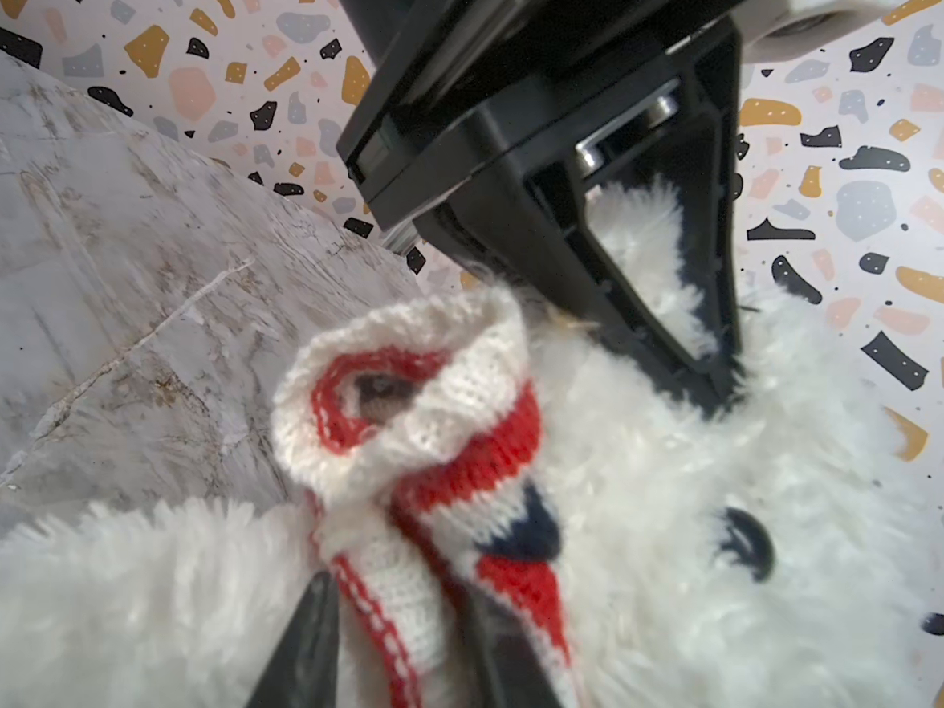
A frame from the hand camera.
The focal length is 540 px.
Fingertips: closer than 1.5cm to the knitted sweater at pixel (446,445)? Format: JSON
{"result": false}
